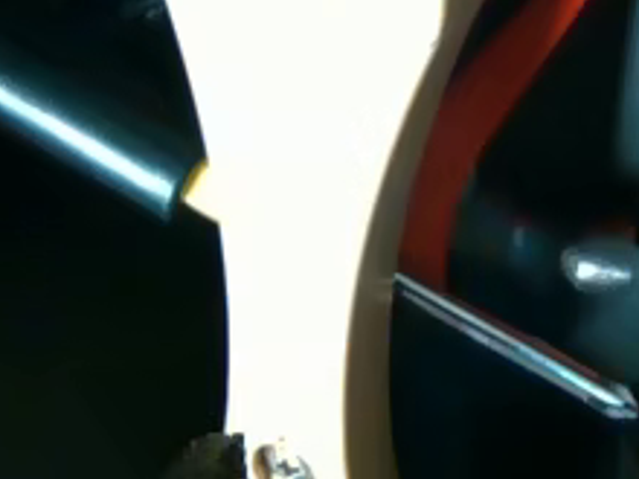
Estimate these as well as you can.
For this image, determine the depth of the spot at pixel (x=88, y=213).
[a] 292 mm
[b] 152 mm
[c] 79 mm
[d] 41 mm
[b]
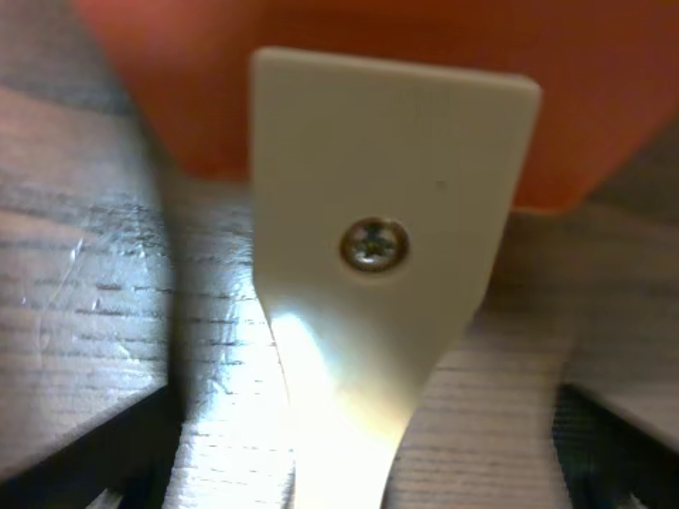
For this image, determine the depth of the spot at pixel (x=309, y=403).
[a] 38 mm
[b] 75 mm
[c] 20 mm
[b]
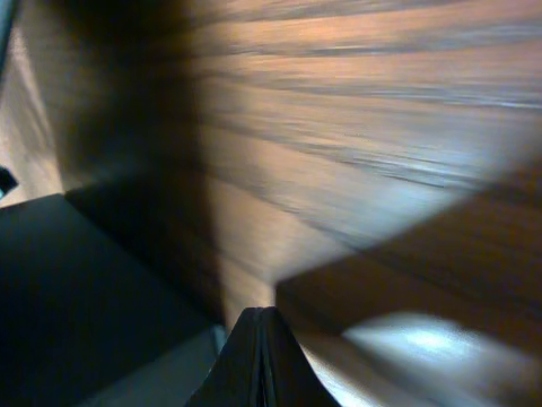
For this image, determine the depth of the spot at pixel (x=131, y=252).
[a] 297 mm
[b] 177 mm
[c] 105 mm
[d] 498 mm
[b]
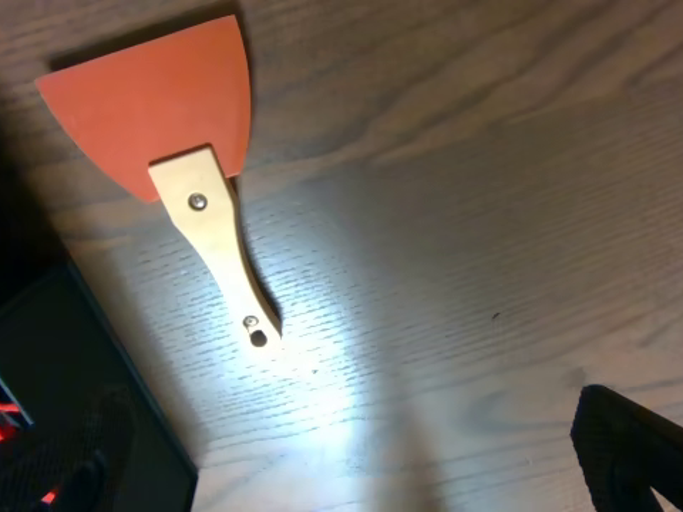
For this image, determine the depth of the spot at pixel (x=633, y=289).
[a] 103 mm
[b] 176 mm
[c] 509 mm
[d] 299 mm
[d]
